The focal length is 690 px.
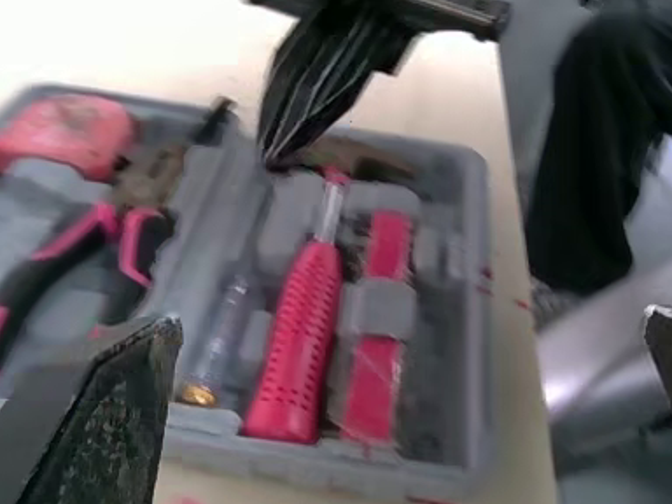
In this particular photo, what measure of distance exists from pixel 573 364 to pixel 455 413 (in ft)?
0.819

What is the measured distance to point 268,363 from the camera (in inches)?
9.26

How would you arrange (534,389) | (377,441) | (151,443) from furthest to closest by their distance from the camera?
(534,389) → (377,441) → (151,443)

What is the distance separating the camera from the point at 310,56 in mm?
264

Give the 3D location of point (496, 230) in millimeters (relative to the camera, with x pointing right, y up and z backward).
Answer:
(78, 10, -330)

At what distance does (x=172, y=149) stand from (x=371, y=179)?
9.7cm

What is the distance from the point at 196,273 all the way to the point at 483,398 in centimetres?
11.6

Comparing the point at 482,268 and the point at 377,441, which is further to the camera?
the point at 482,268

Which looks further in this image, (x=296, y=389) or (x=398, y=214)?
(x=398, y=214)

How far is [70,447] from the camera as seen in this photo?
0.067 metres

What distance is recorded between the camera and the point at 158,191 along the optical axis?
1.005 feet

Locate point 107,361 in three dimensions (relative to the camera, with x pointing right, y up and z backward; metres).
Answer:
(-0.025, -0.012, -0.077)

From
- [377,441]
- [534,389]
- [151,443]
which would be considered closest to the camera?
[151,443]

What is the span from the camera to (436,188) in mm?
338

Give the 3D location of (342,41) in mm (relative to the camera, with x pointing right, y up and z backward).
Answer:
(3, 80, -263)

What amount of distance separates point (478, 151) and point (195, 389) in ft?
0.729

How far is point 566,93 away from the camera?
1.011 metres

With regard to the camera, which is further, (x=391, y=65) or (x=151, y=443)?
(x=391, y=65)

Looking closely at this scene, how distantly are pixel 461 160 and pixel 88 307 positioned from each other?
0.189 meters

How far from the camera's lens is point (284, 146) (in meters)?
0.255

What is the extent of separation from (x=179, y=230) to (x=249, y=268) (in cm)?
3.5

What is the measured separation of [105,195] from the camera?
1.009 ft

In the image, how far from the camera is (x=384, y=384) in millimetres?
236
